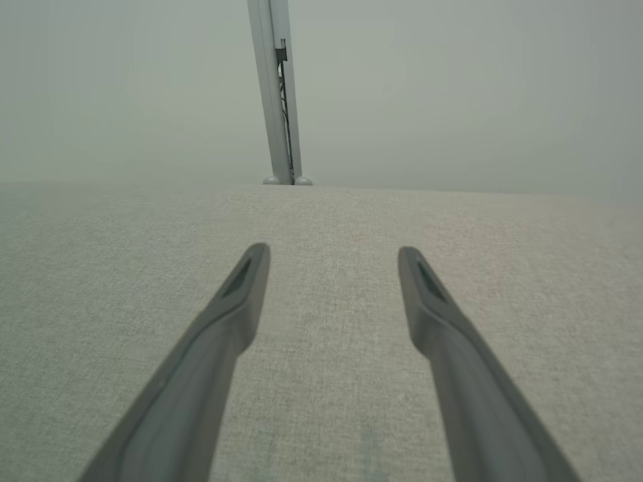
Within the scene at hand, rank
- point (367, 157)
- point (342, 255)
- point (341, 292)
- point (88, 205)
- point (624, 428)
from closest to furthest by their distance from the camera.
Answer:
point (624, 428) → point (341, 292) → point (342, 255) → point (88, 205) → point (367, 157)

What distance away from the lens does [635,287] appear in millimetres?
232

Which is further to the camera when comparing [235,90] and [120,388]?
[235,90]

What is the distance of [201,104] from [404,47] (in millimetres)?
400

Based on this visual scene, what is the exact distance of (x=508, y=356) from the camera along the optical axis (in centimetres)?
19.1

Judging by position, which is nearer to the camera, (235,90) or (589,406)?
(589,406)

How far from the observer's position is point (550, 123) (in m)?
0.56

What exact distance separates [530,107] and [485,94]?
82 mm

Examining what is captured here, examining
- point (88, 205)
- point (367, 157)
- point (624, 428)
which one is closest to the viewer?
point (624, 428)

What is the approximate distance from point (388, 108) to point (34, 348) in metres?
0.59

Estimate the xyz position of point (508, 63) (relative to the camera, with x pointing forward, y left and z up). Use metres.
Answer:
(0.521, -0.312, 0.299)

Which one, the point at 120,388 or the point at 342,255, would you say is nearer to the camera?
the point at 120,388

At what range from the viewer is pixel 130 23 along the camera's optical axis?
0.59 metres

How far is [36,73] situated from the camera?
2.188 feet

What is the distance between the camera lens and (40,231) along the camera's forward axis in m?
0.35

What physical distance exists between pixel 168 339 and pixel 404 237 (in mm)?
205

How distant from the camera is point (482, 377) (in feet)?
0.21

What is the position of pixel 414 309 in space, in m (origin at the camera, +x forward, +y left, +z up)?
(0.086, -0.025, -0.018)

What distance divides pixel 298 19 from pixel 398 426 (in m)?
0.61

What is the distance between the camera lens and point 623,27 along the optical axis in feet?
1.50

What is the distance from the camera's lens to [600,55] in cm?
48.4

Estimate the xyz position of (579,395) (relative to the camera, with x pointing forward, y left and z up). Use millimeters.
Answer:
(168, -141, -85)

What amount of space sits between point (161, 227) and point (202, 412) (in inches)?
11.93
